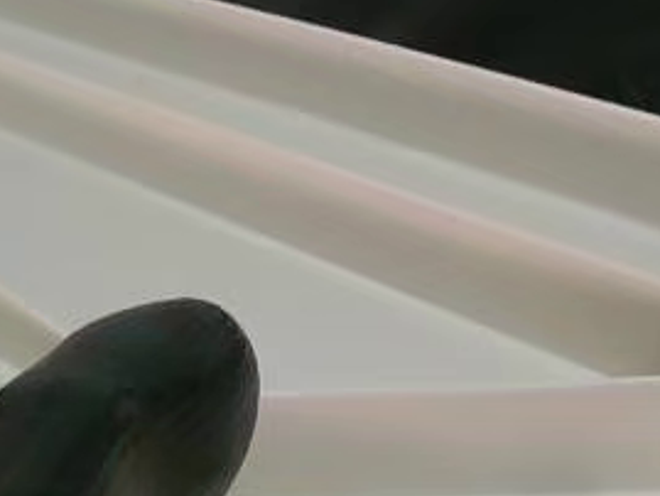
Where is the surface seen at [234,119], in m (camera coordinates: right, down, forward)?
(-0.028, -0.039, 0.307)

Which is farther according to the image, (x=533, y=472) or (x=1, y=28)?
(x=1, y=28)

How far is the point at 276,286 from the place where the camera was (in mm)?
261

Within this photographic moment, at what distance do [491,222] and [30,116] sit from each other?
0.581 feet

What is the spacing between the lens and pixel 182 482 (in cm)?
8.6

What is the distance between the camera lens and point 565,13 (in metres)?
0.36

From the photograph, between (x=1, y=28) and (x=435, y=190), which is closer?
(x=435, y=190)

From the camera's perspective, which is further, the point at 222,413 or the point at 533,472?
the point at 533,472

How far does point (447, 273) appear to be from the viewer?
0.784 feet

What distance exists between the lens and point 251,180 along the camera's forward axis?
0.28 meters

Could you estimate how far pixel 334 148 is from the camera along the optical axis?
28.5 cm

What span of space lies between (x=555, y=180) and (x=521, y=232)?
0.03 meters

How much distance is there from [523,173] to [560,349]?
58 mm

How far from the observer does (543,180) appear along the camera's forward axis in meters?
0.25

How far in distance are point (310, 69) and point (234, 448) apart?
0.21m

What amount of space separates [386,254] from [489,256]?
0.097 ft

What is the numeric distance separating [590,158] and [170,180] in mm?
124

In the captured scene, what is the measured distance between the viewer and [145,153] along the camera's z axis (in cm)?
30.7

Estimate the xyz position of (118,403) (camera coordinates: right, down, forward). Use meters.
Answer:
(-0.015, 0.011, 0.075)

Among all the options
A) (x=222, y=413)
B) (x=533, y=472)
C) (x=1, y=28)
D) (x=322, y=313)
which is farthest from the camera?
(x=1, y=28)

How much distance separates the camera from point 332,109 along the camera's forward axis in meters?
0.29

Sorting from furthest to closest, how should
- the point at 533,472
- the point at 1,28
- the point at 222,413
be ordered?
the point at 1,28 > the point at 533,472 > the point at 222,413

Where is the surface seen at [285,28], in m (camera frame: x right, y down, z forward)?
(-0.012, -0.066, 0.305)
